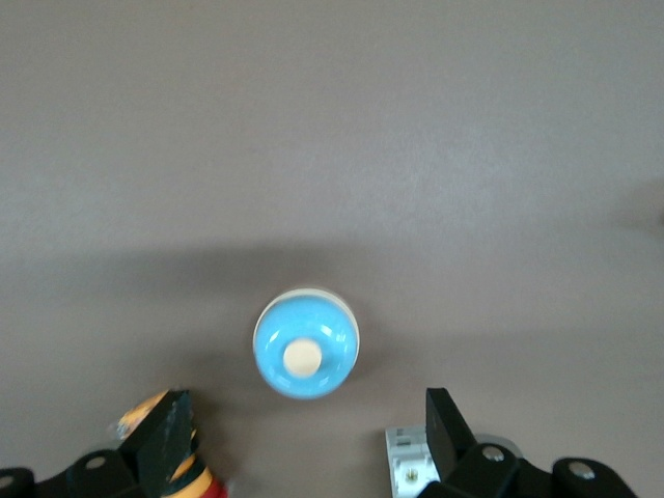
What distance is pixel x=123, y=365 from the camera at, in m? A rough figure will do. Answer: Estimated at 0.25 m.
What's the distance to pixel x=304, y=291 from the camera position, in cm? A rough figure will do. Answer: Approximately 25 cm.
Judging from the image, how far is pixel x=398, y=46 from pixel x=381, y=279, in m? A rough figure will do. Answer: Just about 0.14 m.
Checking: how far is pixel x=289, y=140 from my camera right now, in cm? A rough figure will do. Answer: 24 cm or so.
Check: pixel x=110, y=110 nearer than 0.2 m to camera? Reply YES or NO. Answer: NO.
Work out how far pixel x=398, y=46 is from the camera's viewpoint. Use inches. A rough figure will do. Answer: Around 9 in.
